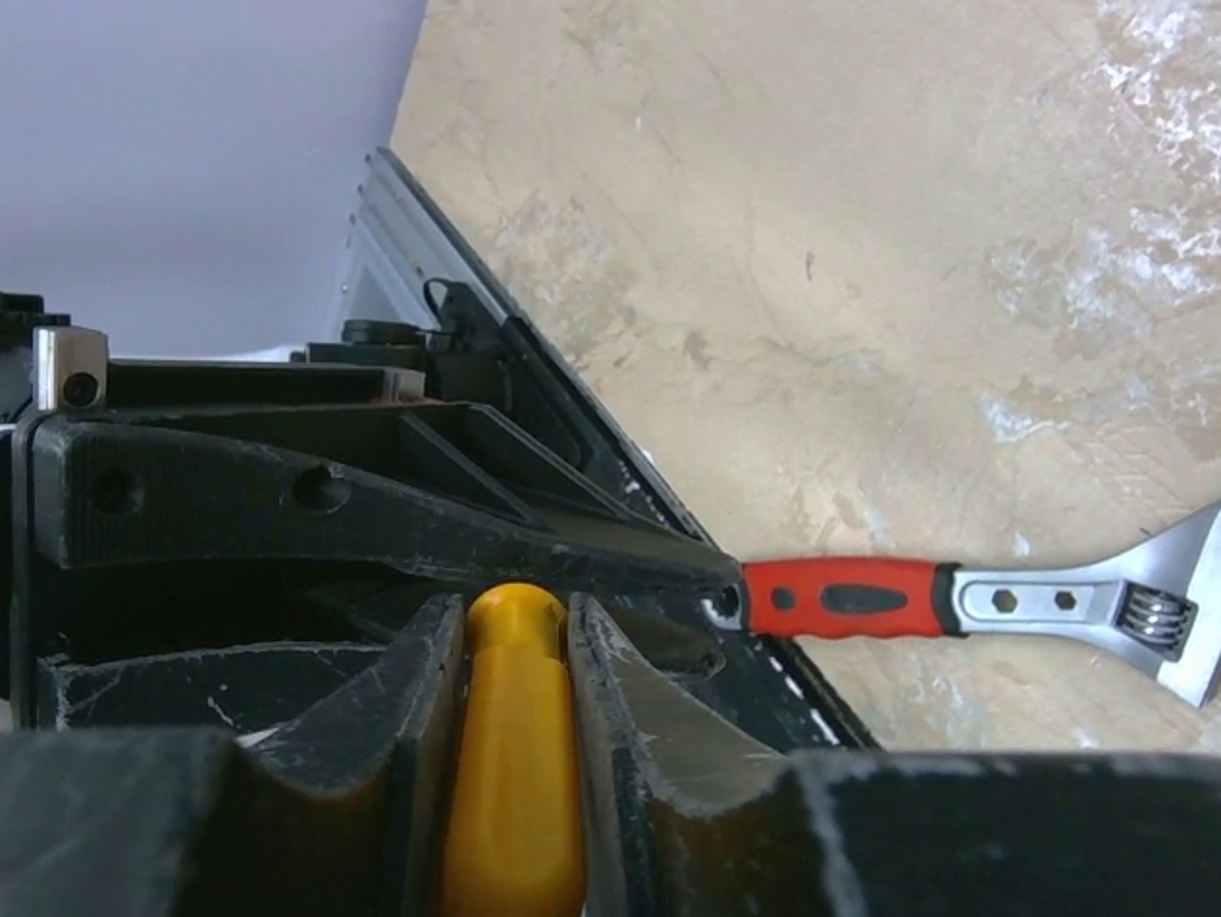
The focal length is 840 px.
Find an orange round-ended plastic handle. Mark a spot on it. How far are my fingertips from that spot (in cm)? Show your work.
Where the fingertips would meet: at (519, 614), depth ~ 14.8 cm
Orange round-ended plastic handle: at (517, 860), depth ~ 8.6 cm
Ahead = object depth - fingertip depth = 8.6 - 14.8 = -6.2 cm
Right of the fingertips ~ 0.1 cm
Down from the fingertips ~ 1.4 cm
Total distance = sqrt(ahead**2 + right**2 + down**2) = sqrt((-6.2)**2 + 0.1**2 + 1.4**2) = 6.4 cm
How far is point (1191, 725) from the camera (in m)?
0.27
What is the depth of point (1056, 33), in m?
0.29
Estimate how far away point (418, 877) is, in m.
0.08
